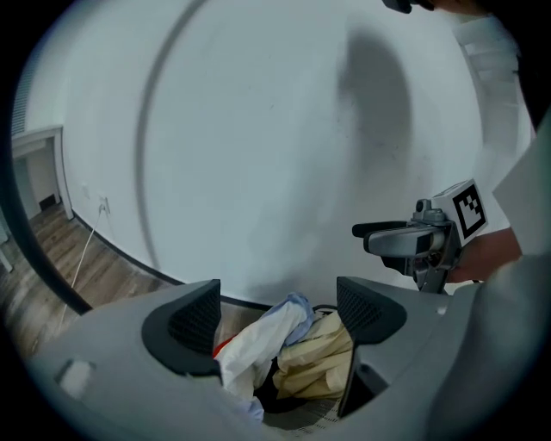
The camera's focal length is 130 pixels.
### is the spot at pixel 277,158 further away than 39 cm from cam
No

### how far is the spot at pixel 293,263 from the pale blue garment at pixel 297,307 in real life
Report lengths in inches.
6.4 in

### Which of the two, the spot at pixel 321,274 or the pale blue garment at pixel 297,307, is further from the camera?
The spot at pixel 321,274

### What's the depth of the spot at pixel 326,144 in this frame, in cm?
29.2 cm

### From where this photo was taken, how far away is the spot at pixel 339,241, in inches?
16.9 in

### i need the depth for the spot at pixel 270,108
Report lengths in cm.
25.3 cm

